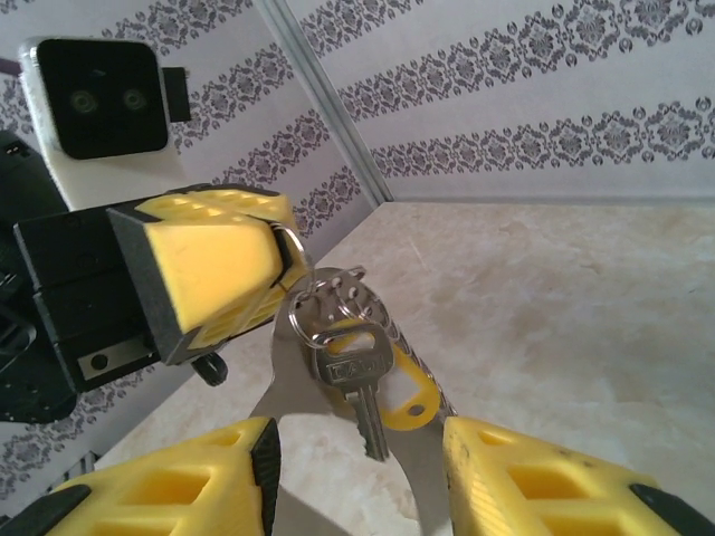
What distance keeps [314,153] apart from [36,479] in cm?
73.7

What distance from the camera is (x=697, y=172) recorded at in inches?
19.12

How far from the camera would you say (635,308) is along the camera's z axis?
411 millimetres

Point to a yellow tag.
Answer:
(408, 393)

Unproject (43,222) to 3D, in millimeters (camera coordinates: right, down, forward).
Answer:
(-111, -18, 153)

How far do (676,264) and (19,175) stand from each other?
20.62 inches

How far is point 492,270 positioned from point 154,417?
0.579 meters

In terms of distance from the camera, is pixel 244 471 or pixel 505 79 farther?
pixel 505 79

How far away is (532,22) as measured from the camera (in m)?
0.508

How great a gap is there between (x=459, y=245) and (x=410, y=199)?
0.957 ft

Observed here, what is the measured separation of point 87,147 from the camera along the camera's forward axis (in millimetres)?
165

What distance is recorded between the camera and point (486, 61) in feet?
1.917

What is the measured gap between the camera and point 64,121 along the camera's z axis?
0.158 meters

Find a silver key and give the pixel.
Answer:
[358,374]

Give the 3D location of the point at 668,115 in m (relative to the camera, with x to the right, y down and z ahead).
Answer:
(0.336, -0.170, 0.469)

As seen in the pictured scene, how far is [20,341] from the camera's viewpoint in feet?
0.769

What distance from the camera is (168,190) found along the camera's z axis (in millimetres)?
189

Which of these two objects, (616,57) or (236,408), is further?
(236,408)

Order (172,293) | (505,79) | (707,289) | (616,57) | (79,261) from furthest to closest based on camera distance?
(505,79) > (616,57) > (707,289) > (79,261) > (172,293)

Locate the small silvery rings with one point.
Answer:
[324, 312]
